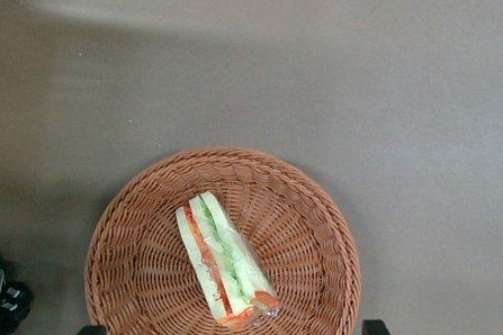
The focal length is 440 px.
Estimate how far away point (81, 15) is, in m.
0.497
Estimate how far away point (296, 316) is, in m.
0.505
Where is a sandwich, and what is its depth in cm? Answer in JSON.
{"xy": [240, 293], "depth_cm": 39.7}
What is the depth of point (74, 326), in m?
0.514
